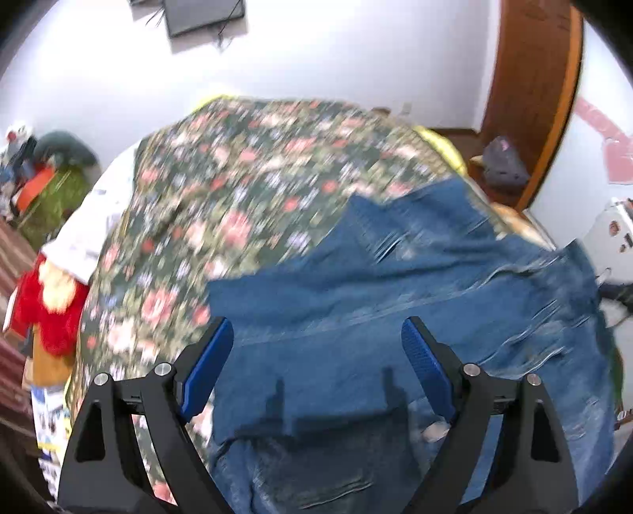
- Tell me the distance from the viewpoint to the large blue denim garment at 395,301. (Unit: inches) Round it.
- about 10 in
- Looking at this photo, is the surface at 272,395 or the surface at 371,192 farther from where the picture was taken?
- the surface at 371,192
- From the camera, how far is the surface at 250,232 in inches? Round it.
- about 14 in
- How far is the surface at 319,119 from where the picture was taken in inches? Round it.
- about 22 in
